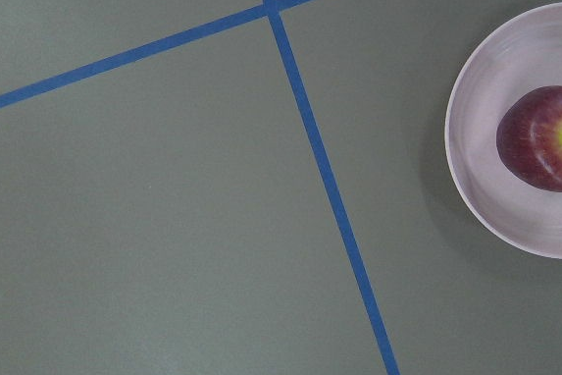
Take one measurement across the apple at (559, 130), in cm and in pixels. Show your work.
Real size ≈ 7.4 cm
Opposite edges: (559, 85), (559, 191)
Size in the image = 191 − 85 = 106 px
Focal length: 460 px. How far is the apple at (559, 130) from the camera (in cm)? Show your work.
Distance from the camera = focal length × real size ÷ size in the image = 460 × 7.4 ÷ 106 = 32.1 cm
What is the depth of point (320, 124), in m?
0.383
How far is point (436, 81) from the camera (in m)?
0.379
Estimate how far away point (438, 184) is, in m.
0.383
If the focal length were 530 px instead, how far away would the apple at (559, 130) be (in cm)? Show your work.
Distance from the camera = focal length × real size ÷ size in the image = 530 × 7.4 ÷ 106 = 37.0 cm
